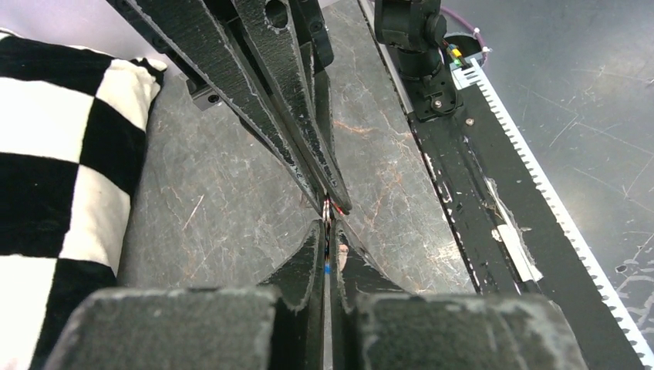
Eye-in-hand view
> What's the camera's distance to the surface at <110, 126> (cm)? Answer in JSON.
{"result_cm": 59.3}
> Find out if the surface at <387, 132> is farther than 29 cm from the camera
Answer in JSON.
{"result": true}
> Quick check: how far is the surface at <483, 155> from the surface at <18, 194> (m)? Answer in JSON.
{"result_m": 0.632}
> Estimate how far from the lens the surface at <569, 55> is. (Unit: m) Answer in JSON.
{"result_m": 0.474}
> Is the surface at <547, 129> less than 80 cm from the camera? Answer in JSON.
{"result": true}
